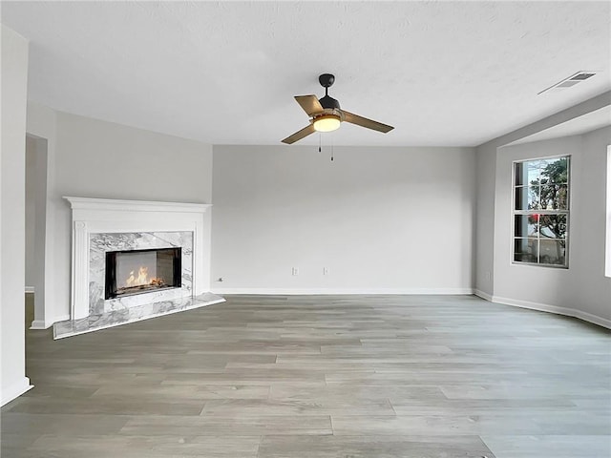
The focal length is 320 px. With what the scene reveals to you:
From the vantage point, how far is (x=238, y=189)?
545 cm

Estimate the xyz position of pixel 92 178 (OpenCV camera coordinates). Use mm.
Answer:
(-2758, -648, 4086)

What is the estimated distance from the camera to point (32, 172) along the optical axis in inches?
222

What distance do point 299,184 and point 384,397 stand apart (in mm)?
3848

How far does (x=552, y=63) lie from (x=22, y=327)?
14.8ft

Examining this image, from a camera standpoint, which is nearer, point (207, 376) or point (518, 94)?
point (207, 376)

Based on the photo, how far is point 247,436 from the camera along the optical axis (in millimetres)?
1810

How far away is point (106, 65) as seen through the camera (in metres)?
2.66

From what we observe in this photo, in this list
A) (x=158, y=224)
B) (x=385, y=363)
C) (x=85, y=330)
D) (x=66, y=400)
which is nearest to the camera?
(x=66, y=400)

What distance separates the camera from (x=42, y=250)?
3664 mm

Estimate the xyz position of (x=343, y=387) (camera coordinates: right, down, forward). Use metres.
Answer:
(0.28, 1.18, 2.35)

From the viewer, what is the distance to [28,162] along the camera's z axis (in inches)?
219

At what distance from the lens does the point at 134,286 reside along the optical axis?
4551 millimetres

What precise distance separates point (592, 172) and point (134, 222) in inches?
240

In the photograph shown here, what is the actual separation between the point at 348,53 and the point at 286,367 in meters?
2.58

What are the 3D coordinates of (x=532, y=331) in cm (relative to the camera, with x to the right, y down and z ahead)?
(261, 118, 363)

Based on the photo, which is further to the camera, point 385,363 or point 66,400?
point 385,363

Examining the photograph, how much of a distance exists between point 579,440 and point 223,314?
11.8ft

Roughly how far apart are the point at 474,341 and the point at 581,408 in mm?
1213

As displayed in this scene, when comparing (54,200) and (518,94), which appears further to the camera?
(54,200)

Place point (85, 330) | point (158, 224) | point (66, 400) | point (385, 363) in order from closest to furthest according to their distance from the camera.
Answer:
point (66, 400)
point (385, 363)
point (85, 330)
point (158, 224)

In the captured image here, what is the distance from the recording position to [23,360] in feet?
7.47

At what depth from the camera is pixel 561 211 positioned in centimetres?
441
